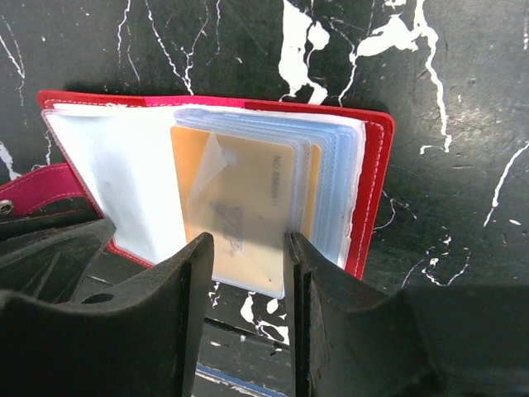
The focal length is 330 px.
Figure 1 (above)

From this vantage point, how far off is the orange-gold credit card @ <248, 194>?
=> 14.6 centimetres
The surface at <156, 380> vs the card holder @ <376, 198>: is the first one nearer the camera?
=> Yes
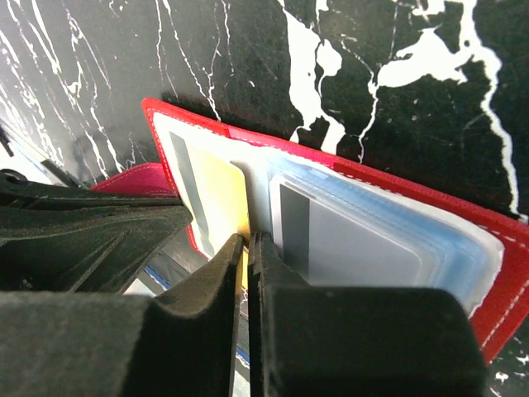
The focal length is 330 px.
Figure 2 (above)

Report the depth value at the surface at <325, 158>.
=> 10.1 centimetres
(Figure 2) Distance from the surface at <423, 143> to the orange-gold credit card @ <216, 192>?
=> 9.1 centimetres
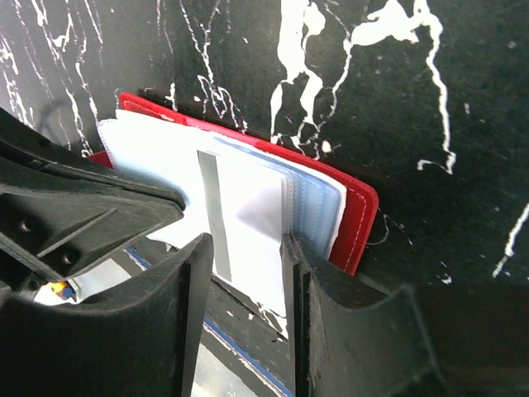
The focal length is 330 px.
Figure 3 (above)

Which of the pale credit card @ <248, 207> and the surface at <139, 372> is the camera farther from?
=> The pale credit card @ <248, 207>
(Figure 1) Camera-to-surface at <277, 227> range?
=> 15.2 centimetres
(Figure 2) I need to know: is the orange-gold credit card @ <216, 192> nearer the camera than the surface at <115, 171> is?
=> Yes
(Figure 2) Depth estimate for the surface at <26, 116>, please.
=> 35.8 centimetres
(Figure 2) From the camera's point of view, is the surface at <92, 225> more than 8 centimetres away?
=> Yes
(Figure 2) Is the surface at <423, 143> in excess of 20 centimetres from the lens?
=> No
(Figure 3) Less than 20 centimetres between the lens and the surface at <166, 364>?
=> Yes
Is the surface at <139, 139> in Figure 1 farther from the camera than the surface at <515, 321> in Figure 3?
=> Yes
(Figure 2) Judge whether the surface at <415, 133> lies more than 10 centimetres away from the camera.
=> No
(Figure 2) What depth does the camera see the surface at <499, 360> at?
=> 3.0 centimetres
